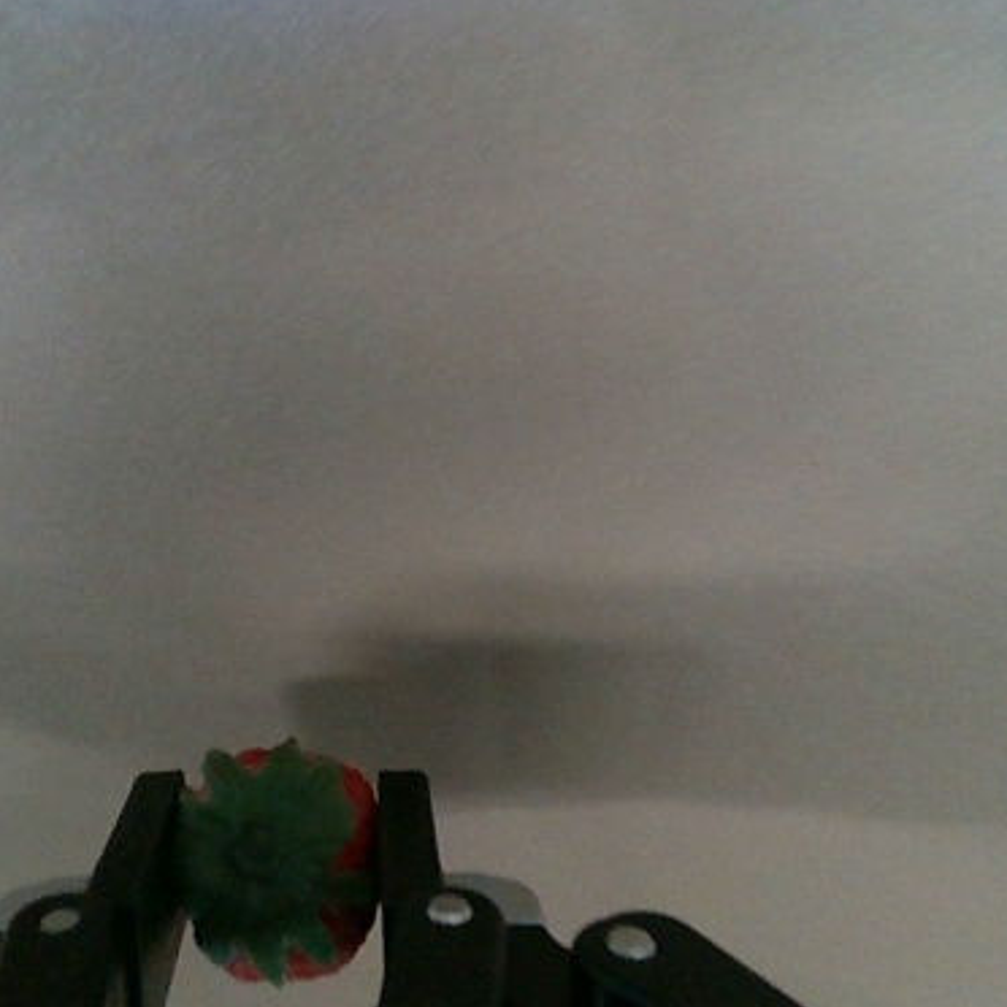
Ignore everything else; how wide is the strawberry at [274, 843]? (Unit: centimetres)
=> 2.5 centimetres
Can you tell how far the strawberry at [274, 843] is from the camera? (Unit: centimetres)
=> 13.5 centimetres
